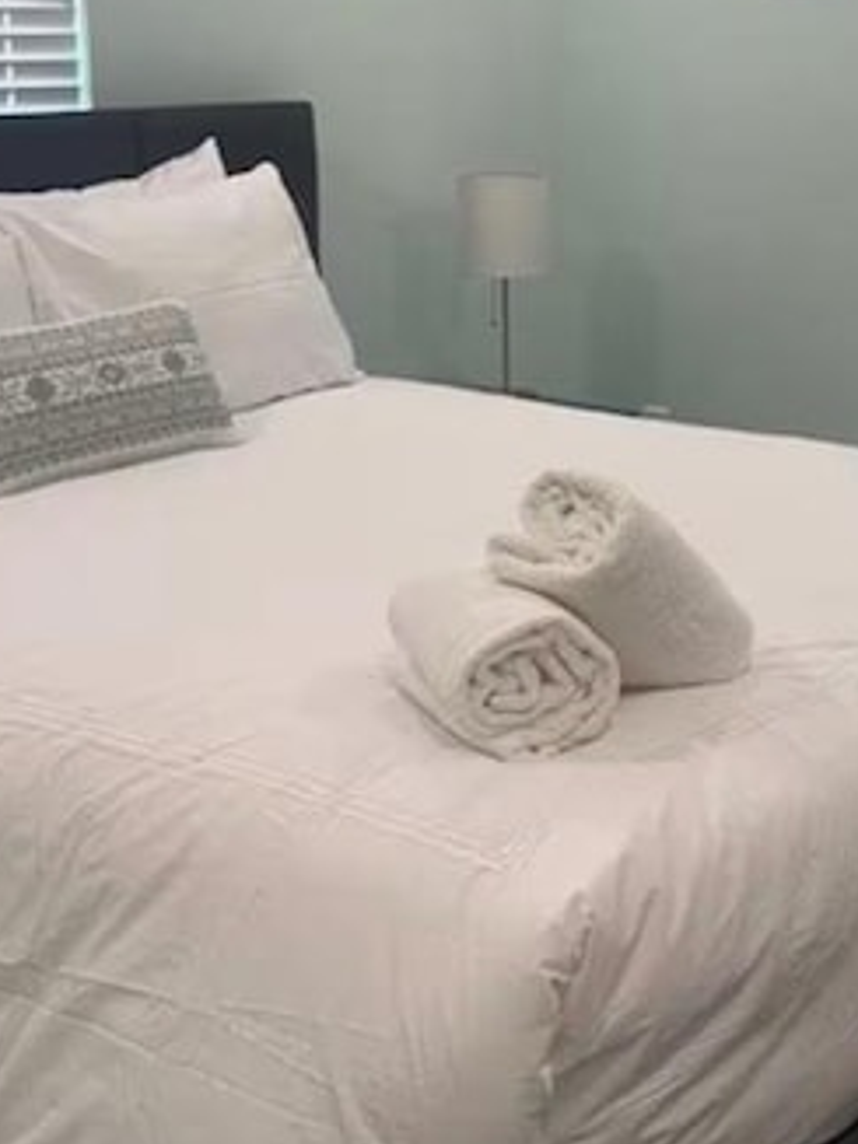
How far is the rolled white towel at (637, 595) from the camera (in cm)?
215.0
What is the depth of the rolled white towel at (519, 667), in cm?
202.9
